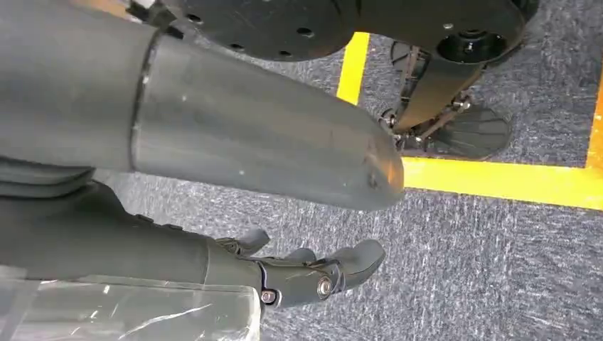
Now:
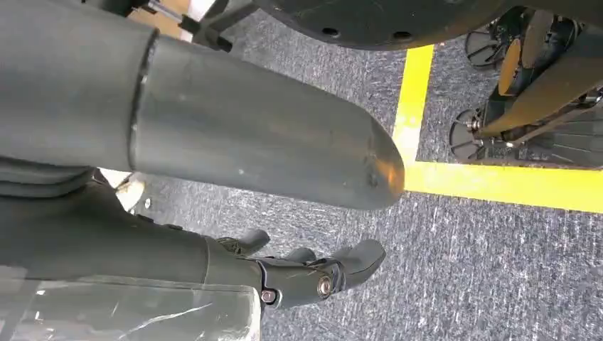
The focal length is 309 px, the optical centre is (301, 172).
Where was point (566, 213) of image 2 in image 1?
[459, 196]
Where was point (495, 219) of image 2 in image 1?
[408, 202]
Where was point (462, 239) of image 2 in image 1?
[383, 220]
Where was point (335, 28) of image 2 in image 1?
[240, 45]
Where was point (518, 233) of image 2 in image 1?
[424, 213]
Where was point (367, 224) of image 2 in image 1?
[306, 209]
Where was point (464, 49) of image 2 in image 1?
[390, 55]
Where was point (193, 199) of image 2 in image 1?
[141, 188]
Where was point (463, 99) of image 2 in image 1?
[388, 99]
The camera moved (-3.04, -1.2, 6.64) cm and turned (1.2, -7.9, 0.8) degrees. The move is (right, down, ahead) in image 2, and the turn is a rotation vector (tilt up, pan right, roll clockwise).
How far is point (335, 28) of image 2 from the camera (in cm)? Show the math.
Match in image 1: (240, 45)
Lens distortion: small
Without the rotation = (240, 45) rotated by (-1.2, 7.9, -0.8) degrees = (282, 55)
Shift in x = 282 - 335 = -53 px
Pixels from centre = 282 - 301 = -19 px
Depth = (focal length × move right - pixels from centre × move ahead) / shift = (309 × (-3.04) - (-19) × 6.64) / (-53) = (-939.36 - (-126.16)) / (-53) = -813.2 / (-53) = 15.3 cm
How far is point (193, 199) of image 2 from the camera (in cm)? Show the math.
Match in image 1: (141, 188)
Lens distortion: small
Without the rotation = (141, 188) rotated by (-1.2, 7.9, -0.8) degrees = (192, 195)
Shift in y = 195 - 199 = -4 px, too small to triangulate
Estimated depth ≈ 128.1 cm
